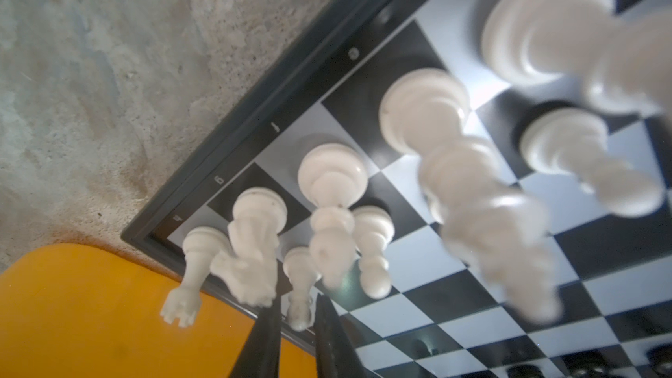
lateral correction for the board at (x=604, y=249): 10 centimetres to the right
